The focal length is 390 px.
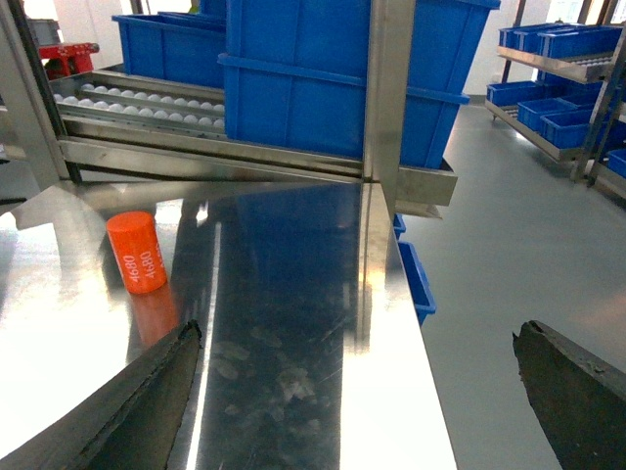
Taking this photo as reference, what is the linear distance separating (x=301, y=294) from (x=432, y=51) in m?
0.53

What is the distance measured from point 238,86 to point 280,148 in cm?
14.3

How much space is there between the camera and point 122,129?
75.6 centimetres

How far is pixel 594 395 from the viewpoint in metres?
0.07

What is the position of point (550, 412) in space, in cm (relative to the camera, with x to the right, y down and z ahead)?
(5.2, 3.8, 8.8)

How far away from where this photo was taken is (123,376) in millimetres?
81

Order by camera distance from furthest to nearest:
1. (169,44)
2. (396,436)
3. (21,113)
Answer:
(169,44) > (21,113) > (396,436)

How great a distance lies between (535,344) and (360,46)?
726mm

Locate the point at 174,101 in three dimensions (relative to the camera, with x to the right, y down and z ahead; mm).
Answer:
(-405, -399, 1094)

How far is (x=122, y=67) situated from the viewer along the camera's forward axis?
124.9 centimetres

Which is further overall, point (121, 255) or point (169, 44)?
point (169, 44)

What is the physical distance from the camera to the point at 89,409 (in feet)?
0.23

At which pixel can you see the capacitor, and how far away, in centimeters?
(138, 251), 41.9 centimeters

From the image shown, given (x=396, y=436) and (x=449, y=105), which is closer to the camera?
(x=396, y=436)

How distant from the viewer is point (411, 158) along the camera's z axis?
0.80 metres

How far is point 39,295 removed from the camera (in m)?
0.44

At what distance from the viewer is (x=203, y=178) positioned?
30.12 inches

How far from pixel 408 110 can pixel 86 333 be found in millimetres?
642
